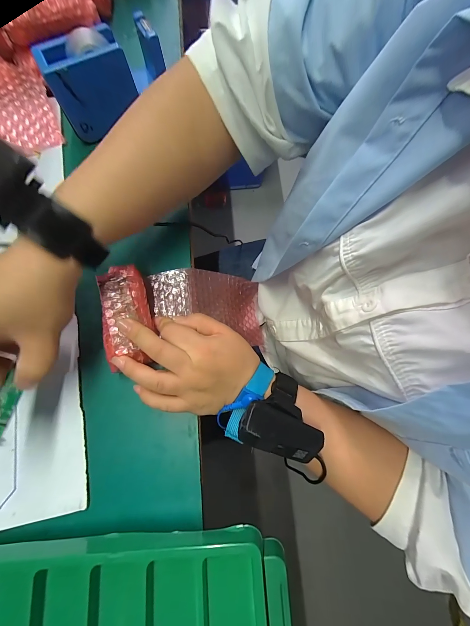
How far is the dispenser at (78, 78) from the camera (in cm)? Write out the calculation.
Edge pixels: (44, 41), (100, 140)
Physical span ≈ 13.4 cm
Span in the image = sqrt((100 - 44)^2 + (140 - 41)^2) = 114 px
Focal length ≈ 250 px
Distance from the camera = focal length * physical span / span in the image = 250 * 13.4 / 114 = 29.4 cm
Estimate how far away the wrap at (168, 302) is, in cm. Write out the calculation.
Edge pixels: (101, 321), (257, 300)
Physical span ≈ 19.0 cm
Span in the image = sqrt((257 - 101)^2 + (321 - 300)^2) = 157 px
Distance from the camera = focal length * physical span / span in the image = 250 * 19.0 / 157 = 30.3 cm
